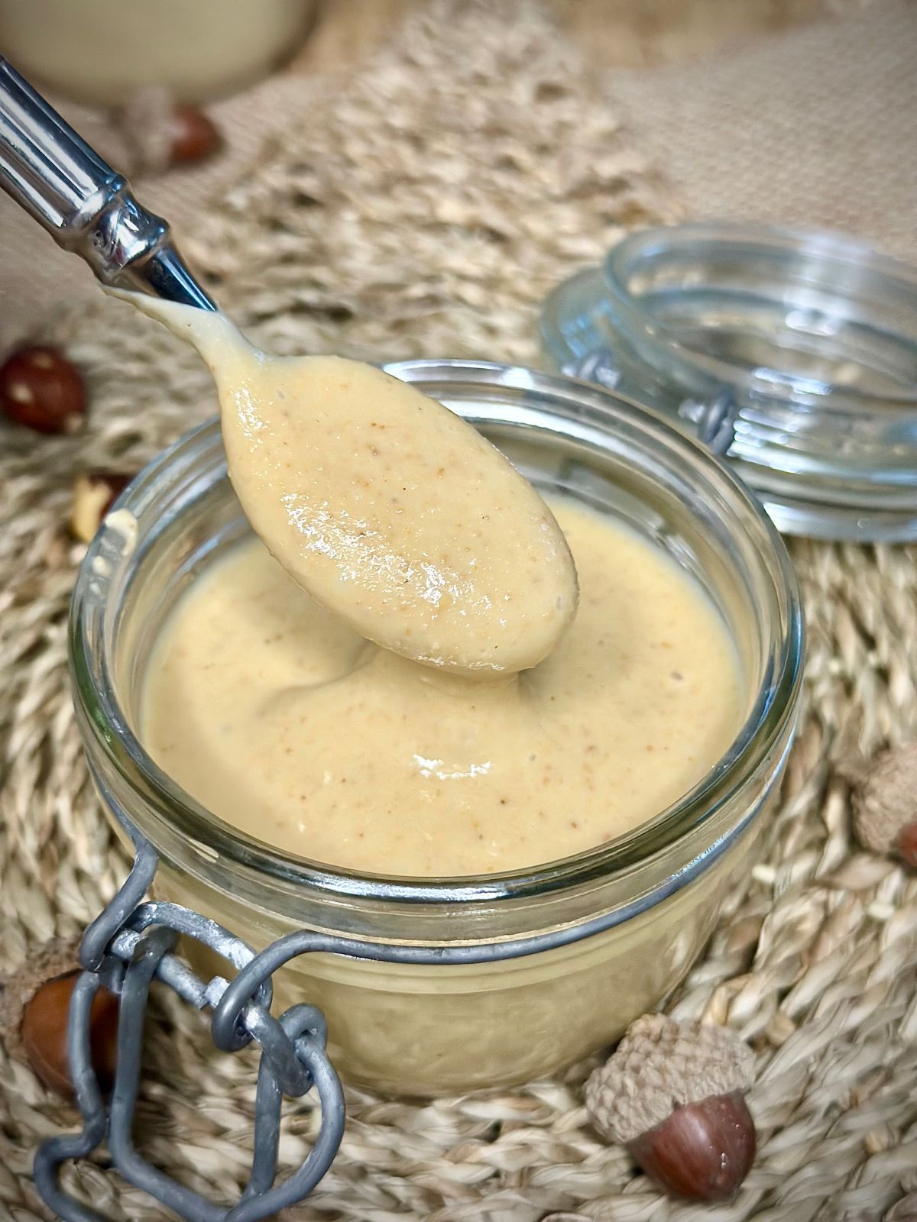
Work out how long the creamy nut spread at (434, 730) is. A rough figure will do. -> about 8 cm
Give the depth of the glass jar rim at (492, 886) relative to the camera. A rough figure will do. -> about 24 cm
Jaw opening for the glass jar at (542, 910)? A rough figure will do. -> about 9 cm
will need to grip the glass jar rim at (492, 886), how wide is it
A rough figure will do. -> about 9 cm
